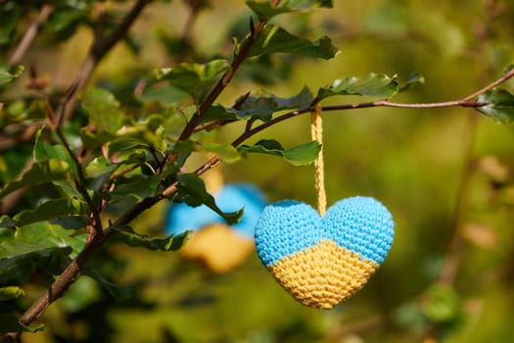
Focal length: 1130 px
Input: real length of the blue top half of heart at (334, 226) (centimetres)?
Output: 7.4 centimetres
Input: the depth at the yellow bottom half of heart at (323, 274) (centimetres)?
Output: 60.5 centimetres
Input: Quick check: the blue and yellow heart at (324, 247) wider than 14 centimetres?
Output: no
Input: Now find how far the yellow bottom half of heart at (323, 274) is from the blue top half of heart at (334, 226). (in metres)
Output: 0.026 metres
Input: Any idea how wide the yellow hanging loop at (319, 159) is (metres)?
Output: 0.005 metres
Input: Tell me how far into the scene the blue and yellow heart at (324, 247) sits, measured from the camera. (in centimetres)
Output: 60.8 centimetres
